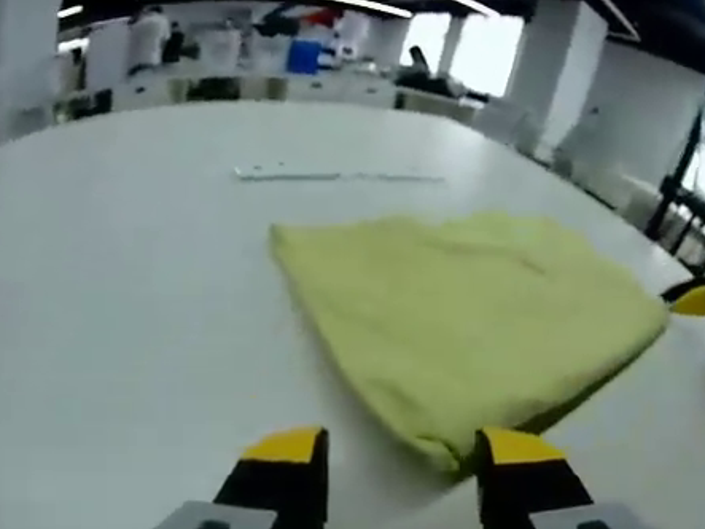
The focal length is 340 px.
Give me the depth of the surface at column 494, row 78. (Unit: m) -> 4.372 meters
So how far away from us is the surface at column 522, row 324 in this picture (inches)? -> 8.4 inches
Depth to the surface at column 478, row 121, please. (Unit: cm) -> 224.6 centimeters
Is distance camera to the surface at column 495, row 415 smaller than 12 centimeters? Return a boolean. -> false
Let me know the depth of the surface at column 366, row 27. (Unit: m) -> 5.199 meters
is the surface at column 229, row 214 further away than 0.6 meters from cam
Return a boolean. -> false
